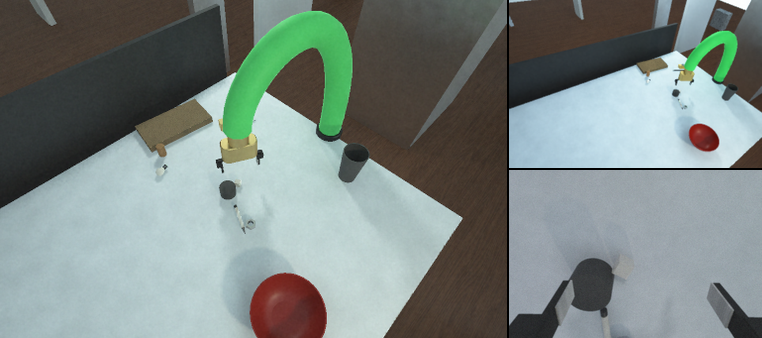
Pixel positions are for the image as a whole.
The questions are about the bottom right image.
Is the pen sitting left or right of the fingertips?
Left, I think.
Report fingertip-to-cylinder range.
That's about 6.2 centimeters.
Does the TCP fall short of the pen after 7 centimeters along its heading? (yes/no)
no
